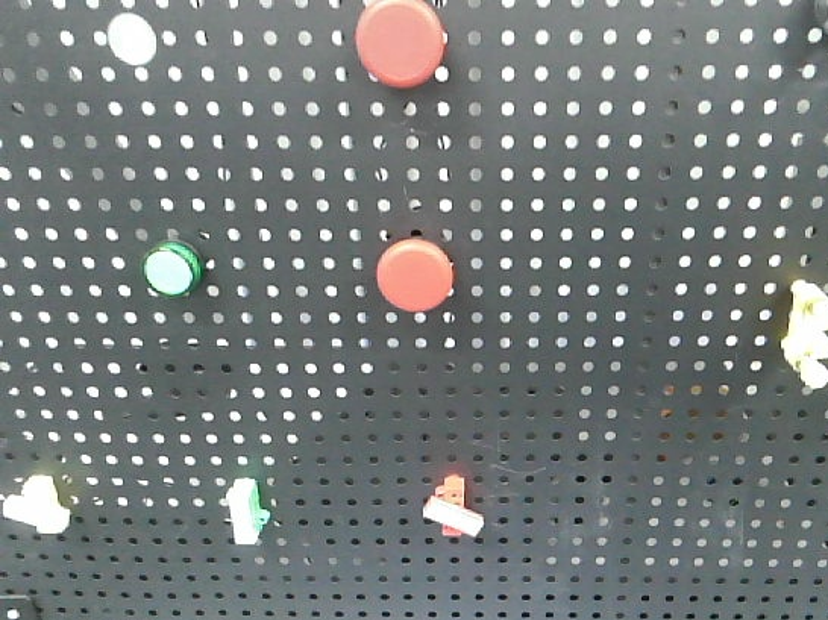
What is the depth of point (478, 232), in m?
0.389
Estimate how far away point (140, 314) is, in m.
0.412
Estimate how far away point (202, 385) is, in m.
0.429
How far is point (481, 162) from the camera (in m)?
0.373
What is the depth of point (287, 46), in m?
0.351
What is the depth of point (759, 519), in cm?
47.2
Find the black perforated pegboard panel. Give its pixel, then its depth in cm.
(613, 346), 41.8 cm
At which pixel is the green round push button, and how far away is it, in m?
(172, 269), 0.387 m
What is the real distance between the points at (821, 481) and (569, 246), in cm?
22.0
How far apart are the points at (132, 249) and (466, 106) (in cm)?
19.2
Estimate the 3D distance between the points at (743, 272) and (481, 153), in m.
0.155
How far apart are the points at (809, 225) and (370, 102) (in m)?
0.232
